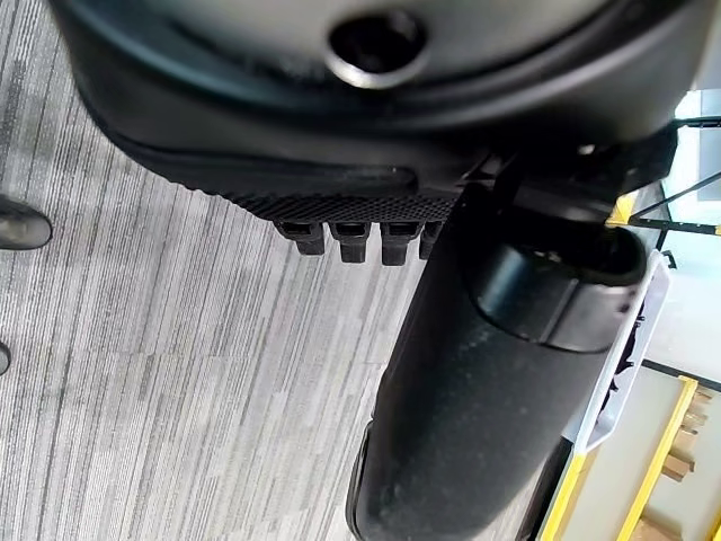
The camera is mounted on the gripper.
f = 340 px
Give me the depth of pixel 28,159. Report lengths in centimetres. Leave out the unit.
42.3

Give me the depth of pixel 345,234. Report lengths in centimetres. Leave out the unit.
16.3

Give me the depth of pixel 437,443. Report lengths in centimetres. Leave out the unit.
8.2

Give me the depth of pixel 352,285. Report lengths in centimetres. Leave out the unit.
80.8

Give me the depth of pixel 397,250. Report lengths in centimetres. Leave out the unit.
18.5

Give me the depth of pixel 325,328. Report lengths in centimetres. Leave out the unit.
79.7

